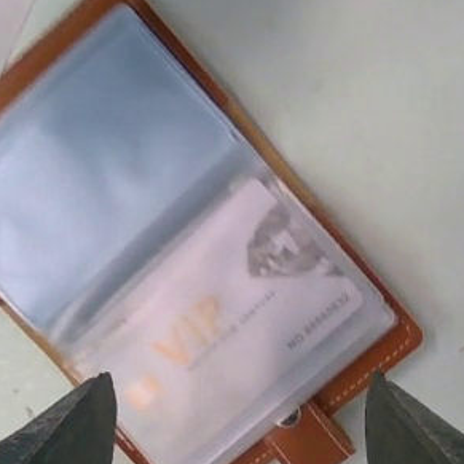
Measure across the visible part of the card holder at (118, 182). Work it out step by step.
Real size ≈ 10.1 cm
Opposite edges: (59, 364), (287, 165)
Size in the image = sqrt((287 - 59)^2 + (364 - 165)^2) = 303 px
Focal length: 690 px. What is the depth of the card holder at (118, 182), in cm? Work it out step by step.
Depth = focal length * real size / size in the image = 690 * 10.1 / 303 = 23.0 cm
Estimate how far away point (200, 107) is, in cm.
22.0
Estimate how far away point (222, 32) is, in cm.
22.6
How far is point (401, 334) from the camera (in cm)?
22.4
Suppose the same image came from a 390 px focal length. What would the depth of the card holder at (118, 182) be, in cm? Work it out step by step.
Depth = focal length * real size / size in the image = 390 * 10.1 / 303 = 13.0 cm
